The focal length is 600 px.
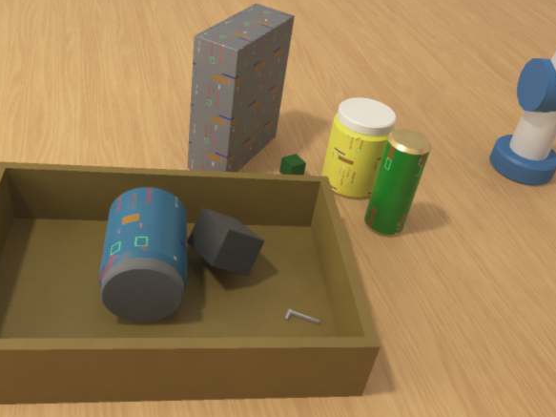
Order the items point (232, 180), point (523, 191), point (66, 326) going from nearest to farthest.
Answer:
point (66, 326) < point (232, 180) < point (523, 191)

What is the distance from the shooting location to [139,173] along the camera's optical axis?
2.257 ft

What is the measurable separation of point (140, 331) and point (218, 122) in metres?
0.293

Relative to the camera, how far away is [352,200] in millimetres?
830

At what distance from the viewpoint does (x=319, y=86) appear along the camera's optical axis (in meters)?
1.094

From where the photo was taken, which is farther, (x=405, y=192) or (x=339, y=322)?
(x=405, y=192)

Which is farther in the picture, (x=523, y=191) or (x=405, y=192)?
(x=523, y=191)

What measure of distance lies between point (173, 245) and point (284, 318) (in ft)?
0.469

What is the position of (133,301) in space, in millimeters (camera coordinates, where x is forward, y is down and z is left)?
(584, 90, 140)

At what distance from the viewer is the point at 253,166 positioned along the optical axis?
863 mm

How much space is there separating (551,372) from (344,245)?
0.258m

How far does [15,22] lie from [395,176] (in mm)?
816

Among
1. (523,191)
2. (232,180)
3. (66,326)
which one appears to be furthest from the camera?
(523,191)

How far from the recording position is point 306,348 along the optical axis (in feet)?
1.719

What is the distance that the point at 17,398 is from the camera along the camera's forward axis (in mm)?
521

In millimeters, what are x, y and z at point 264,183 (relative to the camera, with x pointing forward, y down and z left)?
(717, -30, 16)

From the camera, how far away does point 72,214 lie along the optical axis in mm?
712

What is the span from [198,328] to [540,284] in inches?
16.88

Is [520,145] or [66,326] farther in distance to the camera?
[520,145]

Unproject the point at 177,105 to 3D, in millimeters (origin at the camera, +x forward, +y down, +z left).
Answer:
(970, -166, 162)

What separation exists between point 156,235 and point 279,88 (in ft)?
1.192

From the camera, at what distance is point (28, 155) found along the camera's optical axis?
2.662ft

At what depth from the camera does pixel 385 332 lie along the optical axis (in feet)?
2.129
